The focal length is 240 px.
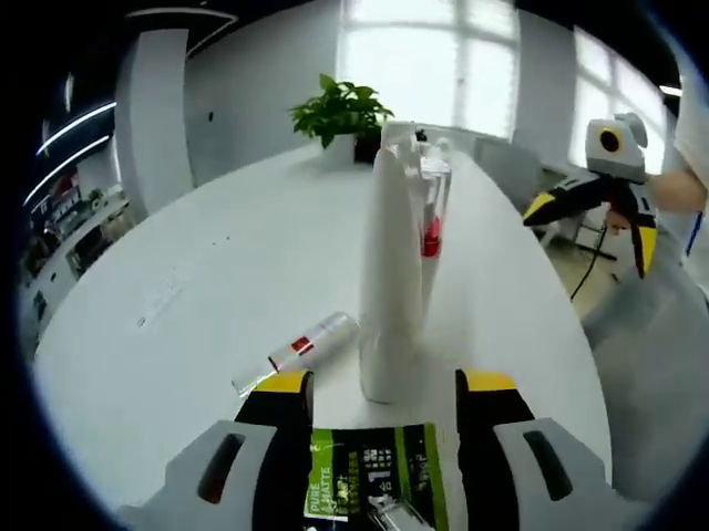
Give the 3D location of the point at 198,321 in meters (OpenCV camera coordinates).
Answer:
(-0.216, 0.059, 0.218)

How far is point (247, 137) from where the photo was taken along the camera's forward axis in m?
1.994

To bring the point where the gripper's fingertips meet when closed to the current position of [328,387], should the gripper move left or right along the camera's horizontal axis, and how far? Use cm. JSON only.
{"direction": "left", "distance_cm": 3.9}

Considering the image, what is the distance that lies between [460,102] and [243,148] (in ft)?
7.611

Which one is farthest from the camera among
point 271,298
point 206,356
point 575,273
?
point 575,273

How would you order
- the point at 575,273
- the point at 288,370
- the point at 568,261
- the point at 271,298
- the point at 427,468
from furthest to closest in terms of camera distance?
the point at 568,261, the point at 575,273, the point at 271,298, the point at 288,370, the point at 427,468

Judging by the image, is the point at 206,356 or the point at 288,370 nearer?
the point at 288,370

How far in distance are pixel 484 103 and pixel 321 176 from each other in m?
1.839

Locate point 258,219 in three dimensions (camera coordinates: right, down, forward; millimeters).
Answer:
(-248, -111, 434)

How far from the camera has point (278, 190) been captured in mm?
585

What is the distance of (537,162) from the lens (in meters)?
1.068

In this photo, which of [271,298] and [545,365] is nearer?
[545,365]

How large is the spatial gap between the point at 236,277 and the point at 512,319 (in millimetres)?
365

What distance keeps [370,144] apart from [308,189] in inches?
15.79

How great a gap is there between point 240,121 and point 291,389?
9.528ft

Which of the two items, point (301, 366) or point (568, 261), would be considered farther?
point (568, 261)

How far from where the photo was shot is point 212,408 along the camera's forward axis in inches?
5.60

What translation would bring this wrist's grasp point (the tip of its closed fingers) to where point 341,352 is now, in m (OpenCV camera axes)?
(-0.031, 0.023, 0.083)

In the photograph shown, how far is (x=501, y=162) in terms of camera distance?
3.693 feet

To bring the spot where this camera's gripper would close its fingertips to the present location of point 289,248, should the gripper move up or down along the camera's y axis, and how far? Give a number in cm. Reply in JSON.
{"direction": "up", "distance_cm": 8.9}

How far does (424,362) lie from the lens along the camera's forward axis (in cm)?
20.3

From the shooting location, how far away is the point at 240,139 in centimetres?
200.8

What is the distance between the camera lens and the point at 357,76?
158.1cm

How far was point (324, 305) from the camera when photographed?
0.837ft

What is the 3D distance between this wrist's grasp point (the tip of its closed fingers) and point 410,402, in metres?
0.079

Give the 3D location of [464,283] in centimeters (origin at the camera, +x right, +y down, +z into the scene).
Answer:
(11.4, 1.5, 29.5)

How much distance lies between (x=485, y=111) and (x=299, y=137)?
5.924 feet
